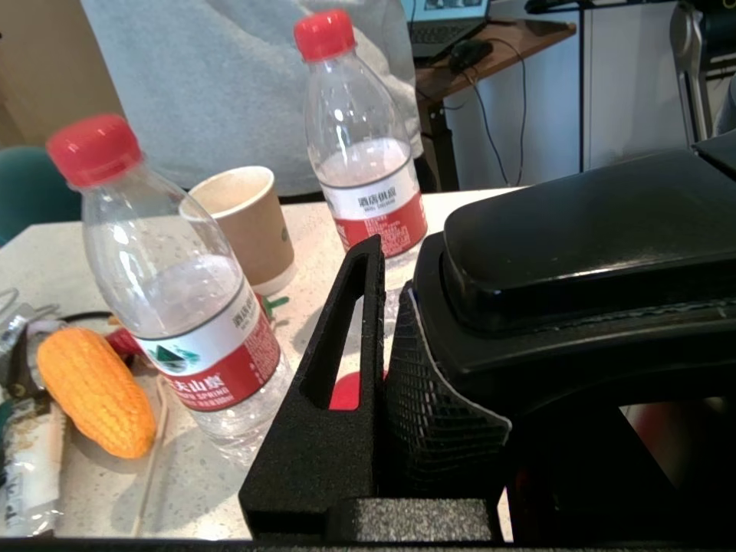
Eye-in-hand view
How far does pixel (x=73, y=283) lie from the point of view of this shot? 0.553 m or so.
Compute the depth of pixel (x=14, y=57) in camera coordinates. Its depth is about 1.774 m.
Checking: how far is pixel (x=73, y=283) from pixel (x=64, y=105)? About 1.714 m, straight-line.
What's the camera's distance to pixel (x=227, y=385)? Around 0.262 m.
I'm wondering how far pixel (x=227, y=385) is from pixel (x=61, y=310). Best guess: 0.344 m.
